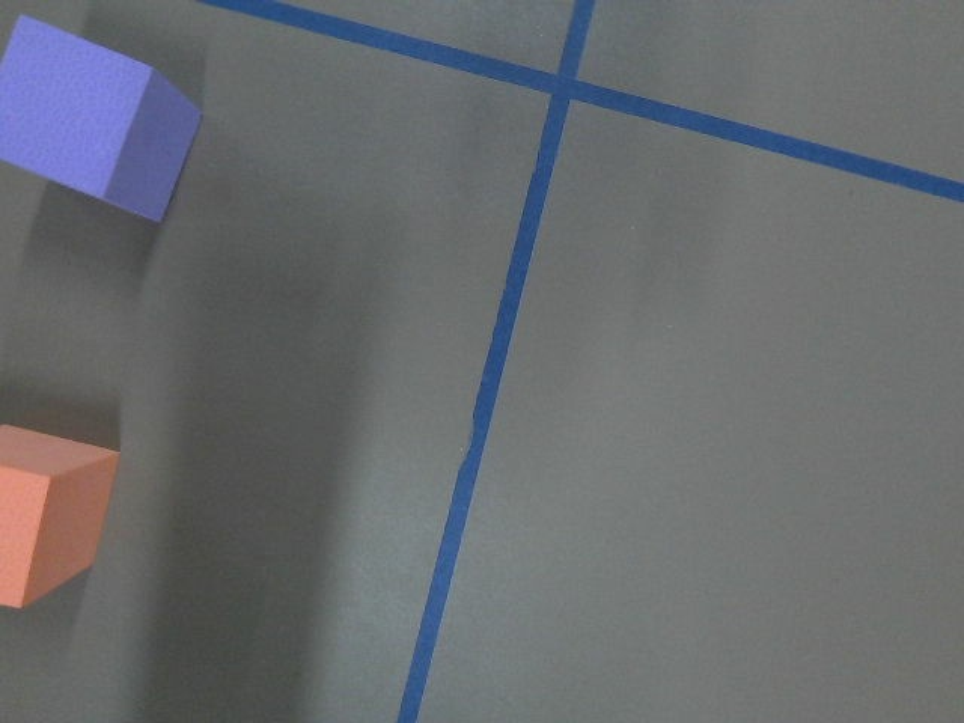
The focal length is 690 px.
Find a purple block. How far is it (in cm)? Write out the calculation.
Location: (95, 121)
Opposite edges: (64, 184), (116, 53)
Span in the image = sqrt((116 - 64)**2 + (184 - 53)**2) = 141 px
Real span ~ 6.0 cm
Distance = focal length * real span / span in the image = 690 * 6.0 / 141 = 29.4 cm
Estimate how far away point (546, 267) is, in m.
0.367
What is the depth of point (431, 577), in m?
0.368
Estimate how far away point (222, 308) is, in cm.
35.9
